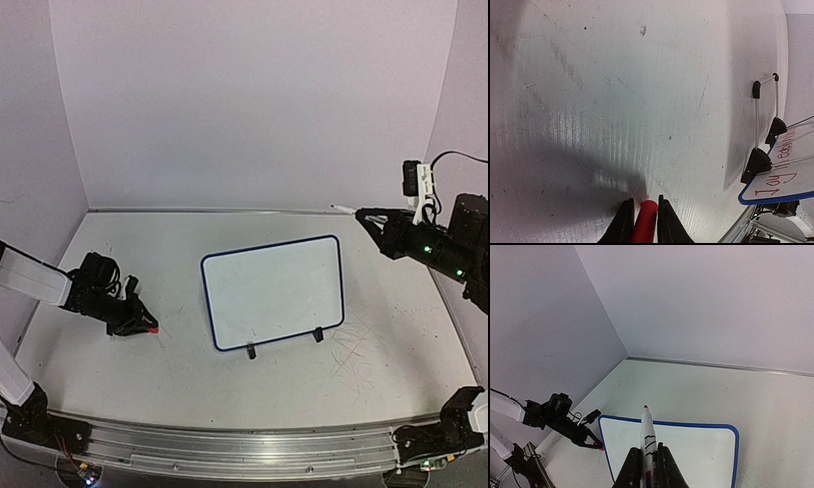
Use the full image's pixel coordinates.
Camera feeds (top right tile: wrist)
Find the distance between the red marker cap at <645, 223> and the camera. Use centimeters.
8.1
